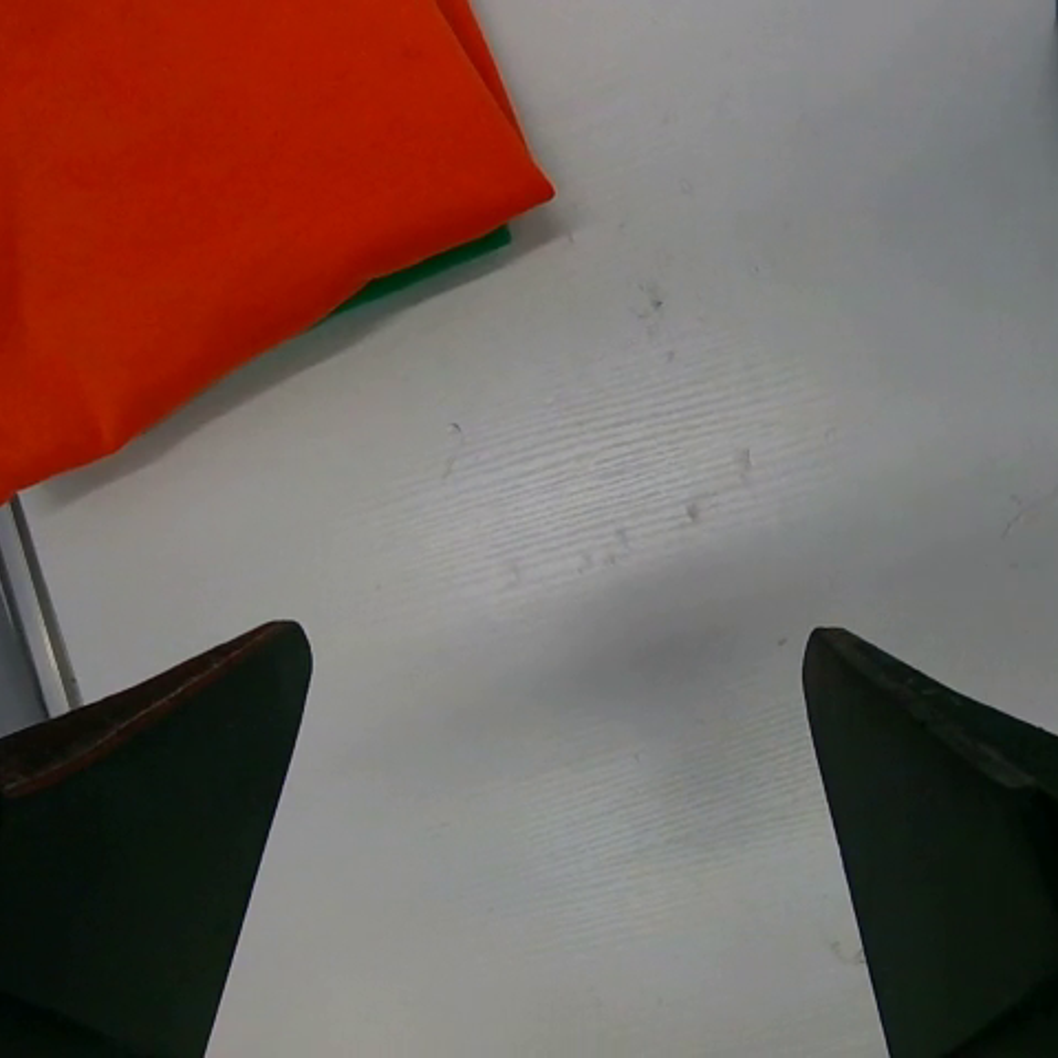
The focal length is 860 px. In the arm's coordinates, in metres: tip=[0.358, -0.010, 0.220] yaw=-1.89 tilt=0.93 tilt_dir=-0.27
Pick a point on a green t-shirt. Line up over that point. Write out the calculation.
Green t-shirt: at (430, 261)
Where the gripper would land: (608, 608)
Offset right in the image ~ -0.070 m
Offset up in the image ~ 0.138 m
Image right, in the arm's axes = (cos(yaw), sin(yaw)) = (cos(-1.89), sin(-1.89)) = (-0.314, -0.949)
Image up, in the arm's axes = (-sin(yaw), cos(yaw)) = (0.949, -0.314)
Move = offset right * image right + offset up * image up = -0.070 * (-0.314, -0.949) + 0.138 * (0.949, -0.314) = (0.153, 0.023) m
Target = tip + move = (0.358, -0.010) + (0.153, 0.023) = (0.511, 0.013) m
Distance to move = sqrt(0.153**2 + 0.023**2) = 0.155 m
Already lined up (within 0.02 m)? 0.155 >= 0.02, so no
